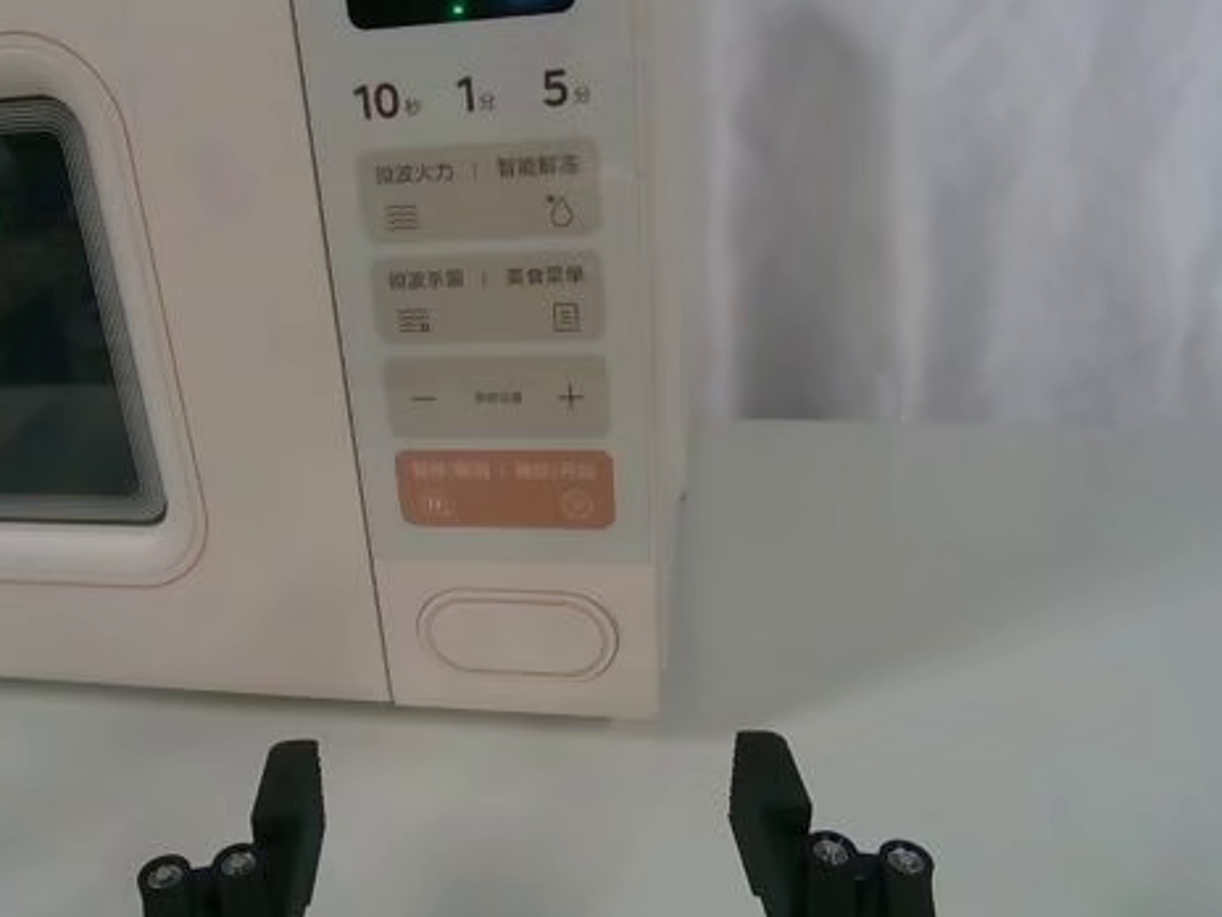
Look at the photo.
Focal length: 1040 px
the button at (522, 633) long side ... 2 in
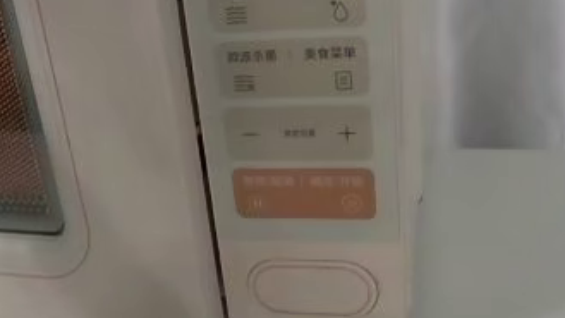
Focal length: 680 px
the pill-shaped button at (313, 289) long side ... 2 in
